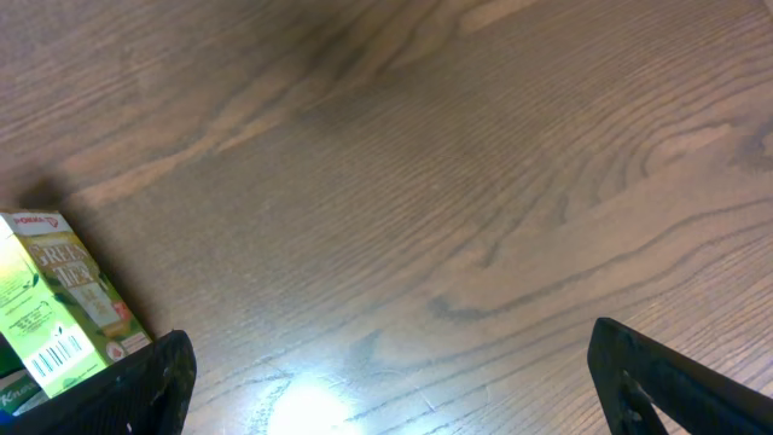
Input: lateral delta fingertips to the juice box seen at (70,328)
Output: Left 19.0 cm
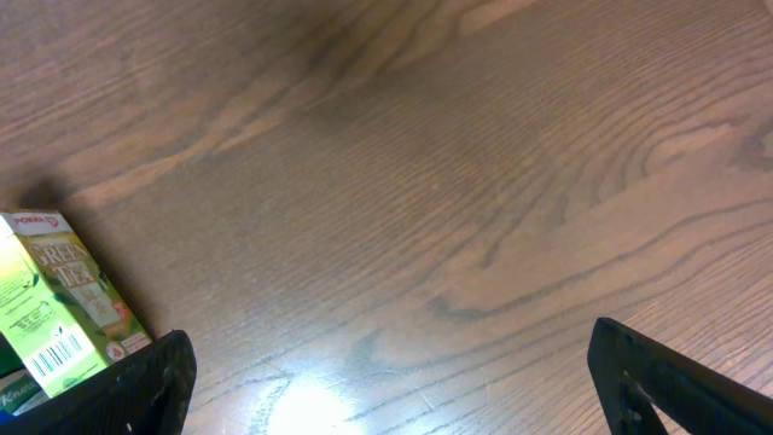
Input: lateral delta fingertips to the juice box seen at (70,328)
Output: Left 19.0 cm
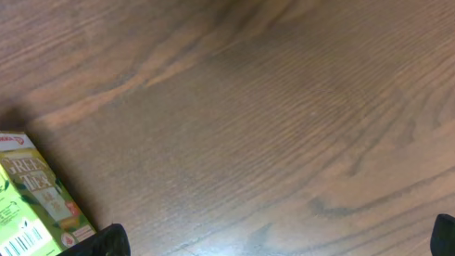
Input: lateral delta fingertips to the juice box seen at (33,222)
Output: Left 19.0 cm
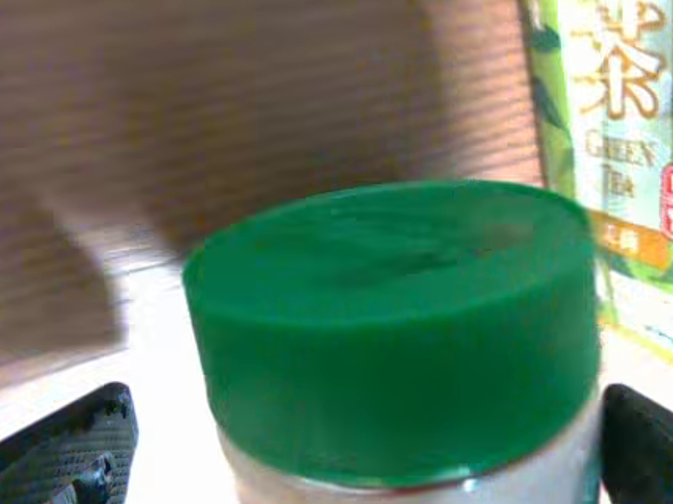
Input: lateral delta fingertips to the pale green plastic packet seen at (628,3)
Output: Right 4.9 cm
